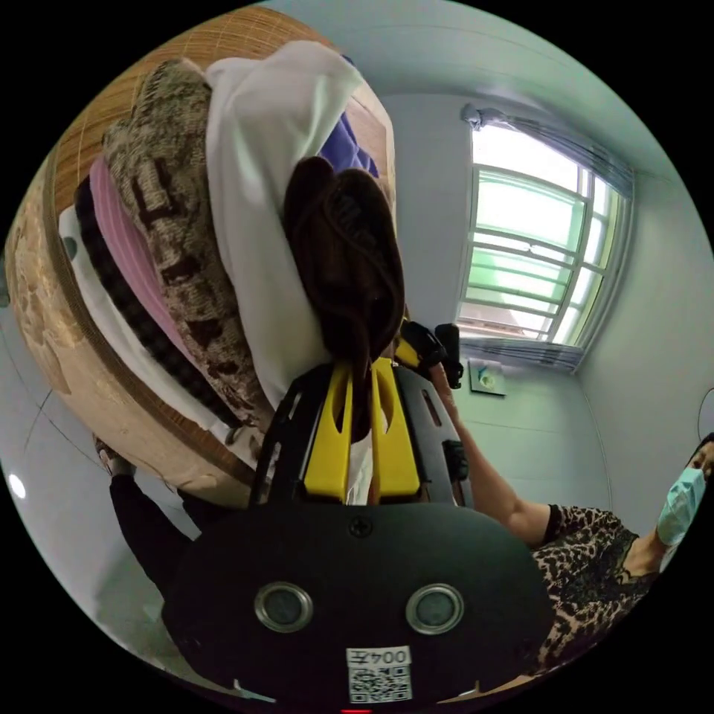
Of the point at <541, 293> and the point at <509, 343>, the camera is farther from the point at <509, 343>.
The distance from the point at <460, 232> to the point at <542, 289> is 5.1 feet.
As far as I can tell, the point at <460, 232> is 6.9 feet from the camera.
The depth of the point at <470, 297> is 8.9 feet.
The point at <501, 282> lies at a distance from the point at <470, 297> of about 1.7 feet.
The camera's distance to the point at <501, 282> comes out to 8.0 feet.
